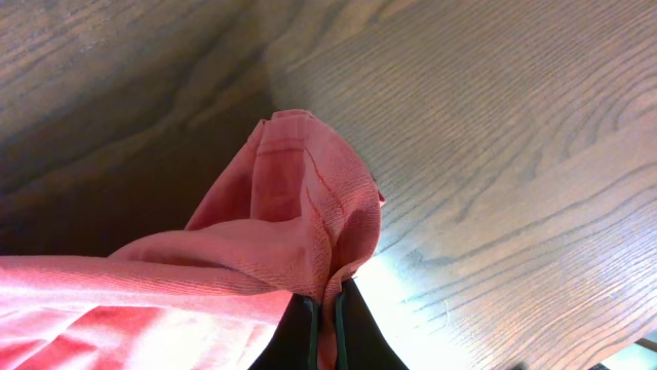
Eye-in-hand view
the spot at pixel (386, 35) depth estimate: 23.9 centimeters
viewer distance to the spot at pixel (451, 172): 27.9 centimeters
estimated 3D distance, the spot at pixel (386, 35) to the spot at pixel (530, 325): 32.8 centimeters
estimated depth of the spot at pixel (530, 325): 34.9 centimeters
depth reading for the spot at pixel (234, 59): 22.5 centimeters
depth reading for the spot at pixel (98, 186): 23.3 centimeters
